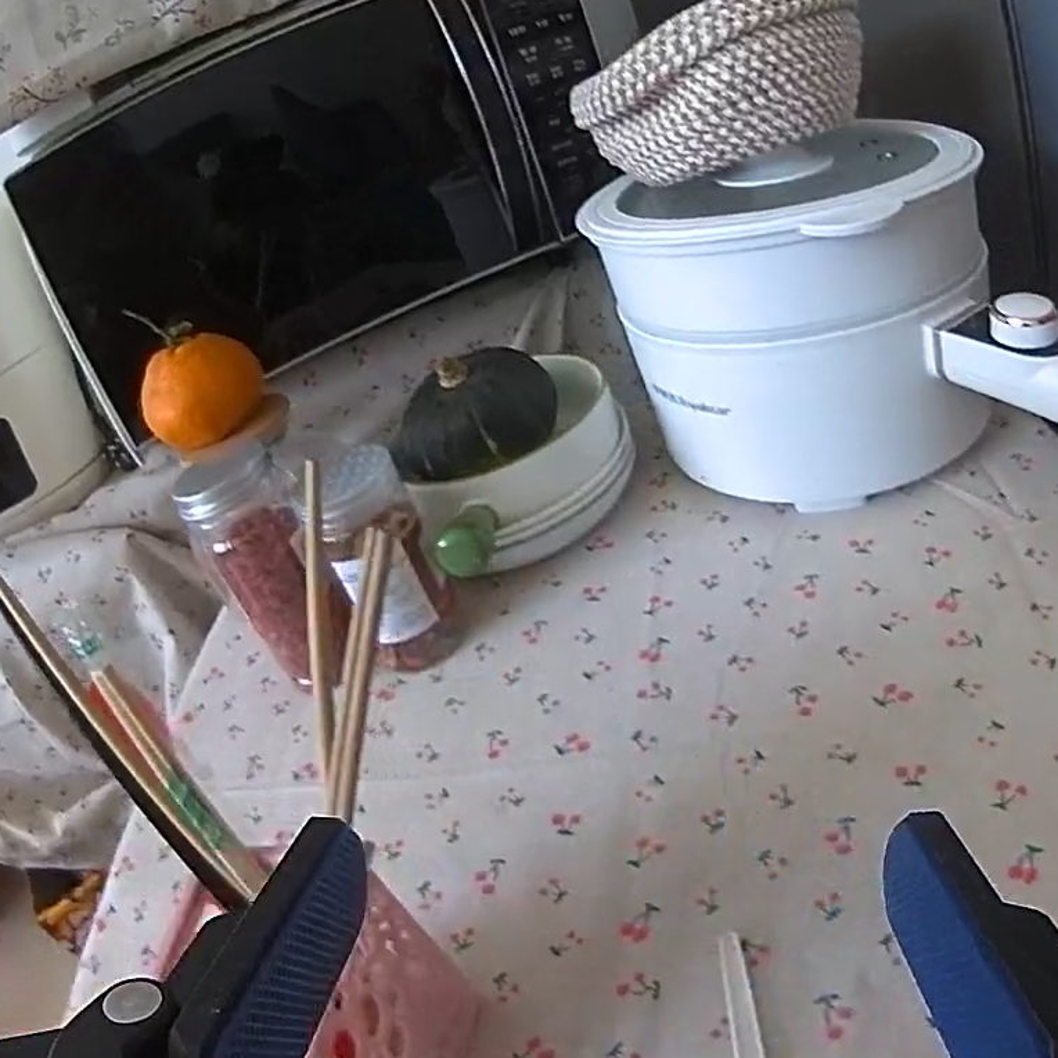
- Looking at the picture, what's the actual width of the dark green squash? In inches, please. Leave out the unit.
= 4.0
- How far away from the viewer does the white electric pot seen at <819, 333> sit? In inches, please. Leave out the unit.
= 15.6
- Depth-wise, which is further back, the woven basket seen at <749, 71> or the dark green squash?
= dark green squash
